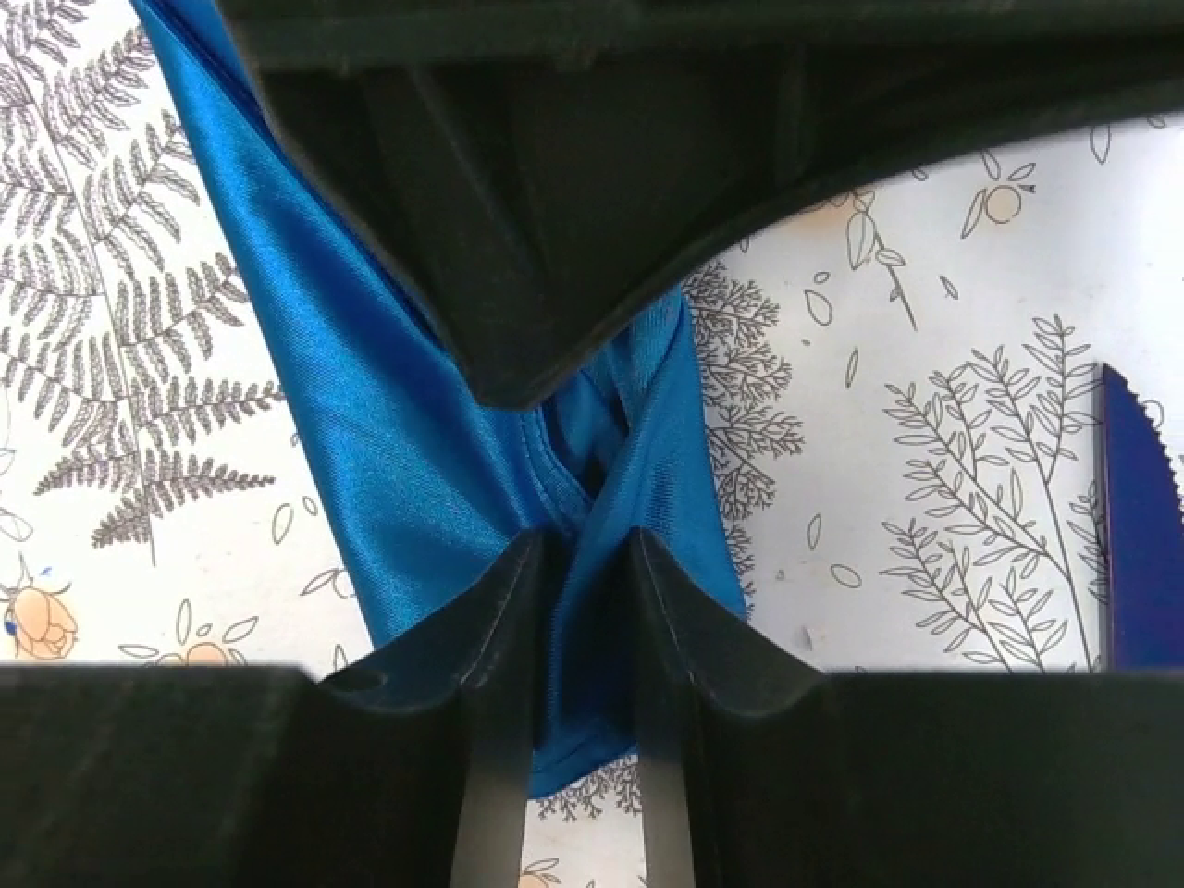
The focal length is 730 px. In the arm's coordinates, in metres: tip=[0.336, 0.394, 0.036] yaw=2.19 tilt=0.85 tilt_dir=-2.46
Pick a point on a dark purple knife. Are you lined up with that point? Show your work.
Dark purple knife: pixel (1144, 528)
Spot straight below the gripper: (585, 545)
Error right in the picture ≈ 0.119 m
Error up in the picture ≈ 0.003 m
Picture right, in the arm's axes = (cos(yaw), sin(yaw)) = (cos(2.19), sin(2.19)) = (-0.580, 0.814)
Picture up, in the arm's axes = (-sin(yaw), cos(yaw)) = (-0.814, -0.580)
Move = error right × picture right + error up × picture up = 0.119 × (-0.580, 0.814) + 0.003 × (-0.814, -0.580) = (-0.071, 0.095) m
Target = tip + move = (0.336, 0.394) + (-0.071, 0.095) = (0.265, 0.489) m
Length of the move = √((-0.071)² + 0.095²) = 0.119 m
Lined up (within 0.02 m)? 0.119 ≥ 0.02, so no
